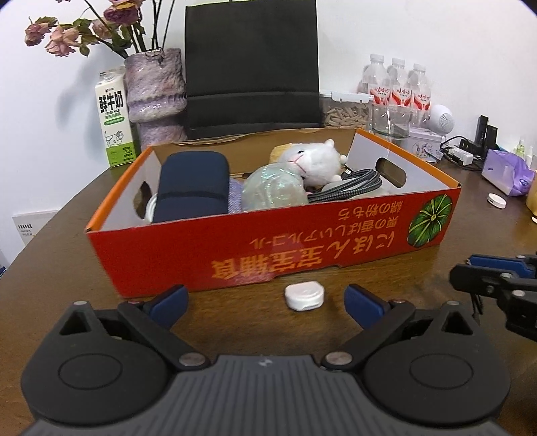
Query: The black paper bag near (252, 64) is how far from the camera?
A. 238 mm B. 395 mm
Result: B. 395 mm
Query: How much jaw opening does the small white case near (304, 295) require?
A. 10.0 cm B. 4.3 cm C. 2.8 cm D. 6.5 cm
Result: C. 2.8 cm
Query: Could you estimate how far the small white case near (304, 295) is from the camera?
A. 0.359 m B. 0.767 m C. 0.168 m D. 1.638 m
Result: C. 0.168 m
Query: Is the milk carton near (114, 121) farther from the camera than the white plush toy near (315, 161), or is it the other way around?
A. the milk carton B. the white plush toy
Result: A. the milk carton
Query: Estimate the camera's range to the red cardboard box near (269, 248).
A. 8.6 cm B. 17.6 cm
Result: B. 17.6 cm
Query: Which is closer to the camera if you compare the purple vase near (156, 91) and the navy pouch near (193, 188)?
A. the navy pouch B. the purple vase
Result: A. the navy pouch
